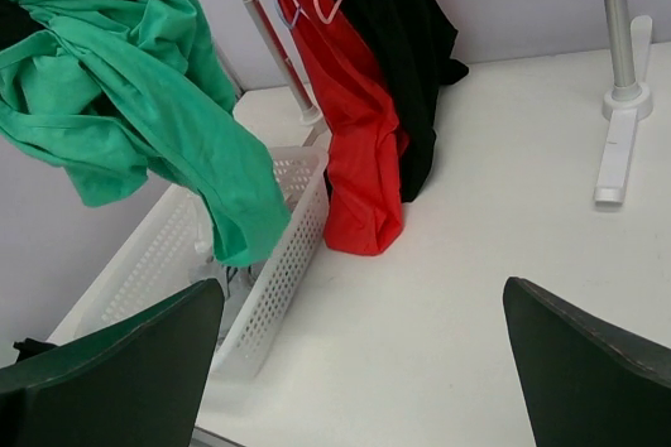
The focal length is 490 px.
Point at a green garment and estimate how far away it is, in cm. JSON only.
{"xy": [115, 94], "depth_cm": 38.8}
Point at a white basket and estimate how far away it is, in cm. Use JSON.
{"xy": [152, 267], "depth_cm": 72.1}
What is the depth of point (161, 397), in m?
0.11
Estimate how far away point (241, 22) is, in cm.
104.5
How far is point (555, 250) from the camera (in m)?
0.56
